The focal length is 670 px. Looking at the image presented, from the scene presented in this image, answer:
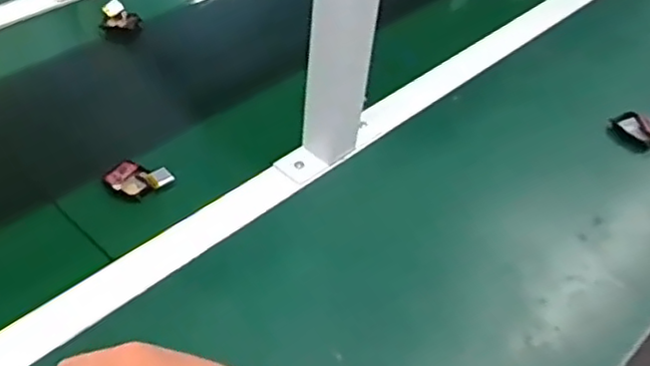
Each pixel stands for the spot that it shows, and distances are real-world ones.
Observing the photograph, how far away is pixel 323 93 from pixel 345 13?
0.275 feet

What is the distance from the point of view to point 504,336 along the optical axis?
0.541 metres

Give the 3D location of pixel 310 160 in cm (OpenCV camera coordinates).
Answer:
(-1.5, -2.2, 65.3)

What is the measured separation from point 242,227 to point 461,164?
0.233 meters

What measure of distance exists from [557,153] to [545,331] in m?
0.227

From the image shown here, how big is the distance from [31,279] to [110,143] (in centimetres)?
15.3

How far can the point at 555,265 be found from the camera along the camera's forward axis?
586mm

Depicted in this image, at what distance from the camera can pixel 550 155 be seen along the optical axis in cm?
69.8

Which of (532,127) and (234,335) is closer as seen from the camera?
(234,335)

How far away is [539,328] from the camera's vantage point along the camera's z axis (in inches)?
21.34

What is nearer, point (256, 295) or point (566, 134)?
point (256, 295)

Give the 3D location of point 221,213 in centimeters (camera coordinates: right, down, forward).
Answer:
(-9.3, 2.8, 60.0)

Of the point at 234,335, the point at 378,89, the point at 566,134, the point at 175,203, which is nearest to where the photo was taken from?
the point at 234,335

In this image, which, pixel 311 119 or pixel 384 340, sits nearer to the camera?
pixel 384 340

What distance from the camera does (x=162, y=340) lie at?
53.3 cm

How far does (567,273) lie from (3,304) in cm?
48.6

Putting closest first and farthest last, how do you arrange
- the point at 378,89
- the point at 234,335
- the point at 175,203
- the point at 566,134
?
the point at 234,335 → the point at 175,203 → the point at 566,134 → the point at 378,89

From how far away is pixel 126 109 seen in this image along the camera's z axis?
67.9cm

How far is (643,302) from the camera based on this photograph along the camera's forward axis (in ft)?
1.838

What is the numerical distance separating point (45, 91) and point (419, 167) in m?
0.394

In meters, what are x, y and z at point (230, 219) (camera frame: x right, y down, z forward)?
(-0.084, 0.033, 0.593)

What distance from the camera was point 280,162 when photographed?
652 millimetres

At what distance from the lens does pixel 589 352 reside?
52.6 cm
